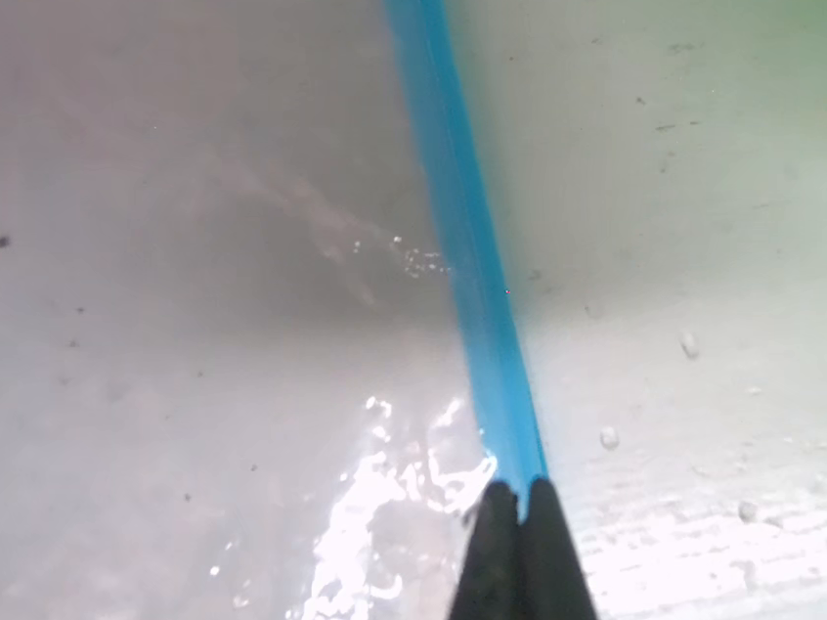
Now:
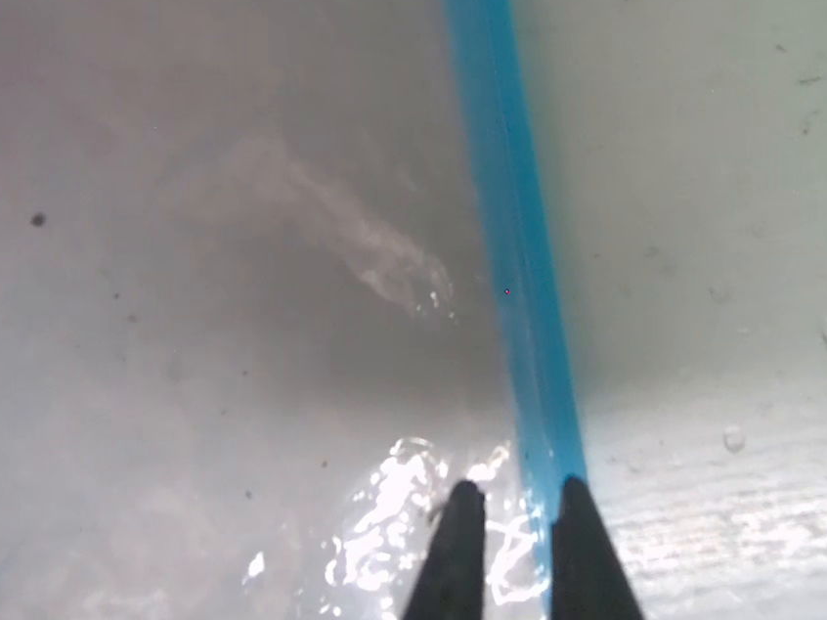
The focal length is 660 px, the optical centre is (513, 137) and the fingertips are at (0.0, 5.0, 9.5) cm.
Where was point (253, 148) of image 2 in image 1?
[222, 160]
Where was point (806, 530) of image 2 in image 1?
[673, 517]
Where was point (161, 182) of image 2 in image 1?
[136, 194]
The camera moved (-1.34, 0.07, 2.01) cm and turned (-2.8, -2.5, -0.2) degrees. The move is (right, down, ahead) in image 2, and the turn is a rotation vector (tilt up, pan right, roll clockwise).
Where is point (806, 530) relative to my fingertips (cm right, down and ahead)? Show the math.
In image 1: (673, 517)
Lens distortion: small
Corrected for the turn = (673, 517) rotated by (2.8, 2.5, 0.2) degrees = (698, 480)
Disparity in x = 698 − 806 = -108 px
Pixels from centre = 698 − 513 = 185 px
Depth = (focal length × move right − pixels from centre × move ahead) / disparity = (660 × (-1.34) − 185 × 2.01) / (-108) = (-884.4 − 371.85) / (-108) = -1256.25 / (-108) = 11.6 cm
Right of the camera ≈ 5.2 cm
Down from the camera ≈ 6.4 cm
From the fingertips = (right, down, depth) − fingertips = (5.2, 6.4, 11.6) − (0.0, 5.0, 9.5) = (5.2, 1.4, 2.1) cm
Would the fingertips close on that exact spot? no
